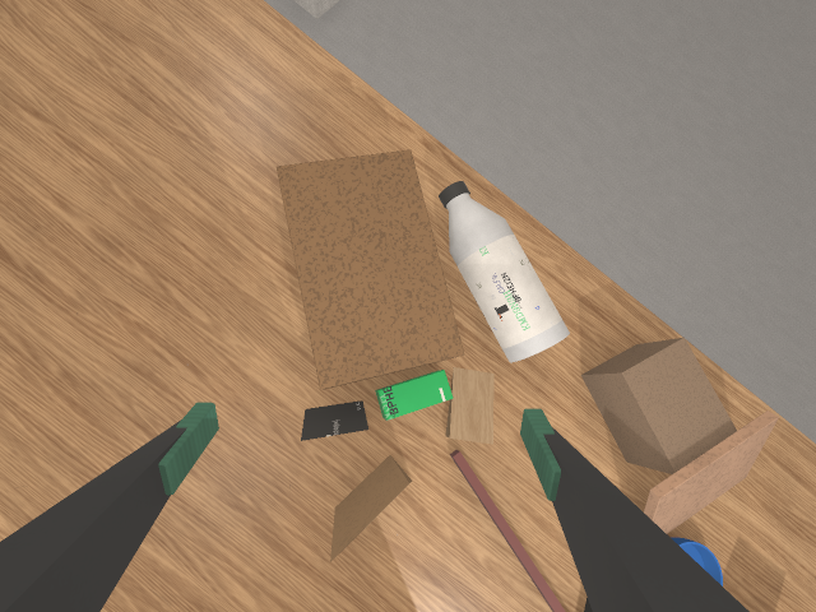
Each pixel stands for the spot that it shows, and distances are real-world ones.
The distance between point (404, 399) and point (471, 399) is 7.5 cm.
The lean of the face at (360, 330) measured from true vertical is 90°.
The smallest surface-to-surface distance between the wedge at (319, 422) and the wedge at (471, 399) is 8.0 cm.
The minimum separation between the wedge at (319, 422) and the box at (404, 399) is 1.4 cm.
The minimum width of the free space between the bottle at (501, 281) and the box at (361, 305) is 2.7 cm.
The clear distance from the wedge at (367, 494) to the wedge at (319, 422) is 3.8 cm.
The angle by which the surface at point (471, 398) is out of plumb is 77°.
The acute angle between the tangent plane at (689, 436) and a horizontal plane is 0°.
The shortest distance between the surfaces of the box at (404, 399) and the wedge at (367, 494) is 3.5 cm.
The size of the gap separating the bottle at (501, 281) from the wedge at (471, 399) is 2.2 cm.
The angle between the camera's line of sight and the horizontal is 75°.
